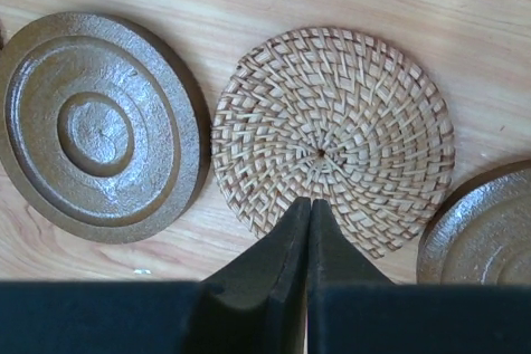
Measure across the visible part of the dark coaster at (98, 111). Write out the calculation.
Actual span ~ 10.8 cm
Edges: (99, 16), (99, 240)
Span in pixels = 240 - 16 = 224 px
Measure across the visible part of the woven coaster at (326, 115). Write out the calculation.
Actual span ~ 10.5 cm
Edges: (215, 115), (453, 161)
Span in pixels = sqrt((453 - 215)**2 + (161 - 115)**2) = 242 px
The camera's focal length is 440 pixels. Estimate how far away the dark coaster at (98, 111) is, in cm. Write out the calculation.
Distance from the camera = focal length * actual span / span in pixels = 440 * 10.8 / 224 = 21.2 cm
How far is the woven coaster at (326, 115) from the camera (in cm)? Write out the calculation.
Distance from the camera = focal length * actual span / span in pixels = 440 * 10.5 / 242 = 19.1 cm
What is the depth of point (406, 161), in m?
0.184
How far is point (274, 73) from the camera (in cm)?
18.3
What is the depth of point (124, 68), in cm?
19.0
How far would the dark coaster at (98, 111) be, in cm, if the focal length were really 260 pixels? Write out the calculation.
Distance from the camera = focal length * actual span / span in pixels = 260 * 10.8 / 224 = 12.5 cm
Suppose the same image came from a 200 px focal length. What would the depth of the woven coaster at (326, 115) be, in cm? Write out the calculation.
Distance from the camera = focal length * actual span / span in pixels = 200 * 10.5 / 242 = 8.7 cm
